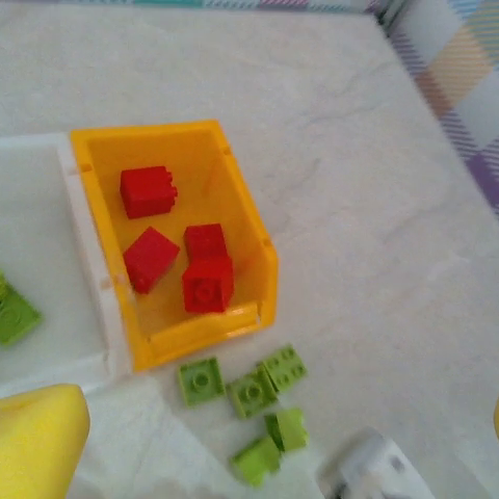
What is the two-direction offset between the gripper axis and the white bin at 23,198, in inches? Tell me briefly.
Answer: Go 8.5 inches left and 1.3 inches down.
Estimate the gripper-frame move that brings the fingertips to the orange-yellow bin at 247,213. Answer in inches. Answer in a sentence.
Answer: The gripper should go 1.3 inches left, 1.8 inches down and 9.6 inches forward.
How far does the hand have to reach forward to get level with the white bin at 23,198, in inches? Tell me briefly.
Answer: I'd say 9.8 inches.
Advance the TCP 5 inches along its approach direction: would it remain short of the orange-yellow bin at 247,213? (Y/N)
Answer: Y
